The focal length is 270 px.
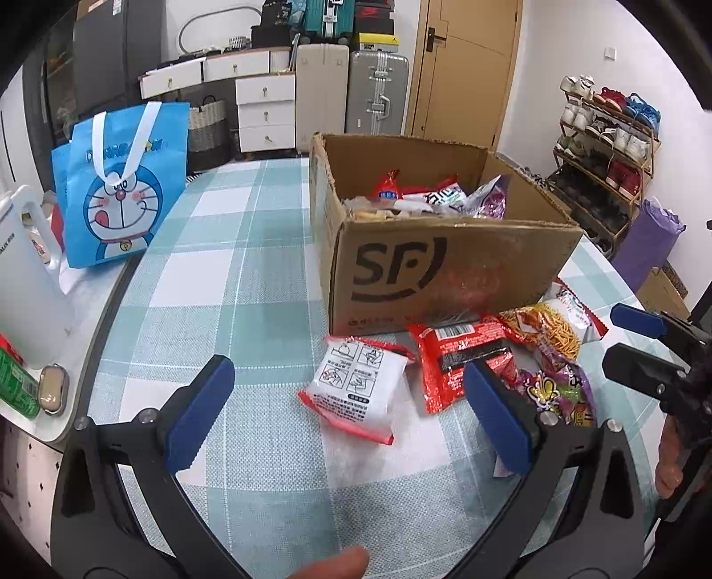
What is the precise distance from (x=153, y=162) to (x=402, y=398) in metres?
0.455

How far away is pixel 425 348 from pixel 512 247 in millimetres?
90

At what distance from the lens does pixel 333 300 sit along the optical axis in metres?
0.165

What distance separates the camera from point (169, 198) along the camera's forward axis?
36.1 cm

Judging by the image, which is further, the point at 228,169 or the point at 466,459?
the point at 228,169

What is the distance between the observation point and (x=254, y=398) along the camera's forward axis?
0.520ft

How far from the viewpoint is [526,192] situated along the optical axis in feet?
0.693

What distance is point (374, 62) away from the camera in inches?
46.11

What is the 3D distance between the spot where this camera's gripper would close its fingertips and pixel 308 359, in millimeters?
64

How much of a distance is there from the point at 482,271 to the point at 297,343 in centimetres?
13.8

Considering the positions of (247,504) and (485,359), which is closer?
(247,504)

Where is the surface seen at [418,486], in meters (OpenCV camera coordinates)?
(0.042, 0.122, 0.123)

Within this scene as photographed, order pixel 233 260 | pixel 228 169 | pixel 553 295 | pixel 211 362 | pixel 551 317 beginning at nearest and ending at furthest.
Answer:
pixel 211 362, pixel 551 317, pixel 553 295, pixel 233 260, pixel 228 169

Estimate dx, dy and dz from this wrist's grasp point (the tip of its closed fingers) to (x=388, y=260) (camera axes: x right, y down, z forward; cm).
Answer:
(2.2, -4.4, 1.4)

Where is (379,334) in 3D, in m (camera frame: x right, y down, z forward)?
(0.024, 0.042, 0.201)

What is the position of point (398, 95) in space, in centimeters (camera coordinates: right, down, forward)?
(30.0, -107.6, 132.5)

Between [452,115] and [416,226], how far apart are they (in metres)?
2.372

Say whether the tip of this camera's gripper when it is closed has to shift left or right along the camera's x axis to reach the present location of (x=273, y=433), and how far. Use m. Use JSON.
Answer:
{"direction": "left", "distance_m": 0.045}

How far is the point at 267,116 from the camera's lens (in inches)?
53.27

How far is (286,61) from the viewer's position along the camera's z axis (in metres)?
1.160

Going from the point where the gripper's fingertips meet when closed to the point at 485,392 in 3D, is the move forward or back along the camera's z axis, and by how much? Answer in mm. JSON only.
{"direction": "back", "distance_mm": 46}

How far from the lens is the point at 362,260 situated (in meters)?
0.142

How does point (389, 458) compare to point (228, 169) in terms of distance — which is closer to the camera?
point (389, 458)

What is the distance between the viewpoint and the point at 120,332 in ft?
0.577

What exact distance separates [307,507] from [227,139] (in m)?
1.879

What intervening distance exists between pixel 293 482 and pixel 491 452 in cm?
12.8

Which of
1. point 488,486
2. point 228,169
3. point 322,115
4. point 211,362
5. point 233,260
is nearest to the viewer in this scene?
point 211,362
